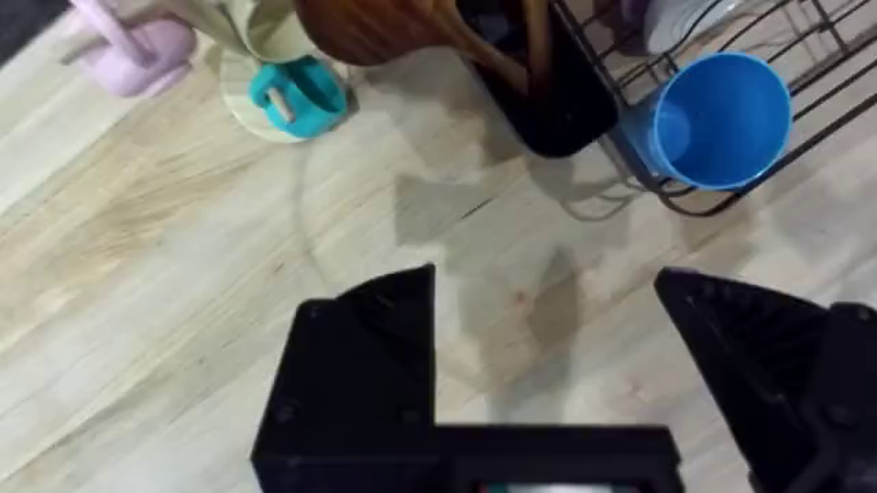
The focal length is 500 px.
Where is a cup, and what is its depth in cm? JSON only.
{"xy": [306, 82], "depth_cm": 33.7}
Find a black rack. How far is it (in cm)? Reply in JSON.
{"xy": [655, 69], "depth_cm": 39.5}
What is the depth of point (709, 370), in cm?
15.7
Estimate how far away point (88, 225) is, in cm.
42.4
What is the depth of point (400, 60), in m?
0.40
